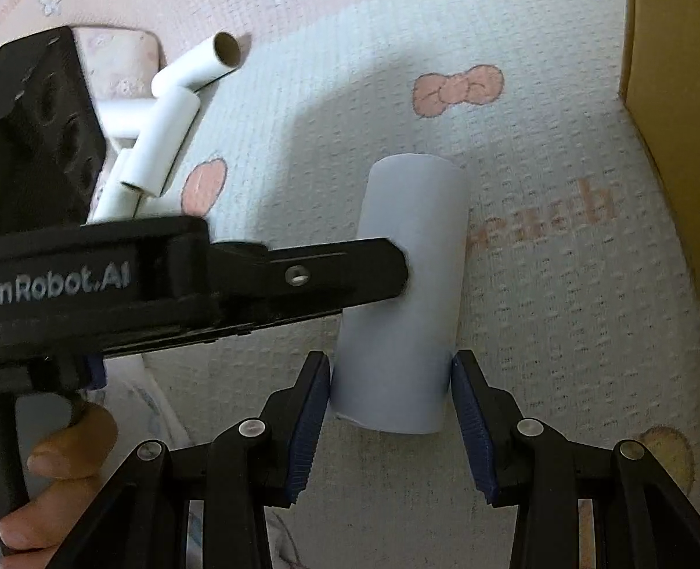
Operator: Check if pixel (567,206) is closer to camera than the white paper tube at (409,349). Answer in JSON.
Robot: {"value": false}
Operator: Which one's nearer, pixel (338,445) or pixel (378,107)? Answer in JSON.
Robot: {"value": "pixel (338,445)"}
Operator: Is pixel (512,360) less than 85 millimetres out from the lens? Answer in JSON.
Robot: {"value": false}
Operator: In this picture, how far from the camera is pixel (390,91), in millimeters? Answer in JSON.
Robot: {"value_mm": 211}
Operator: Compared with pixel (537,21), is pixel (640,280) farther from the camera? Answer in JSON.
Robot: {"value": false}
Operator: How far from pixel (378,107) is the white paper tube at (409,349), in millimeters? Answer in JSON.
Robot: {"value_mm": 166}
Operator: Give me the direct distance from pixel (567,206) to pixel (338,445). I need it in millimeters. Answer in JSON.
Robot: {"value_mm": 166}
